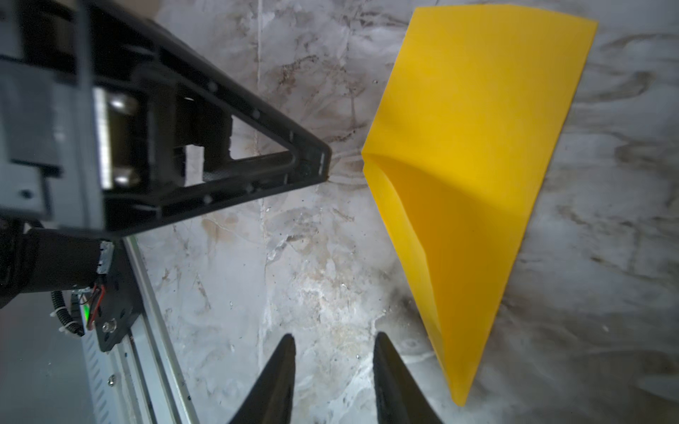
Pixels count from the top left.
In the tool frame, what's the up-or-down component of the offset to the bright yellow-orange creased paper plane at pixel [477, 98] from the tool axis? Roughly is fine. Answer in a sentence.

Measured in the wrist cam image, the bright yellow-orange creased paper plane's vertical distance from the end effector's aim line is 3 in up.

Where's the bright yellow-orange creased paper plane relative to the claw, left or right? Answer in a sentence.

With respect to the fingers, the bright yellow-orange creased paper plane is located on the right.

In the direction the gripper is pointing, how far off is the bright yellow-orange creased paper plane? Roughly is fine. Answer in a sentence.

Measured along the approach axis, the fingertips are short of the bright yellow-orange creased paper plane by 4 in.

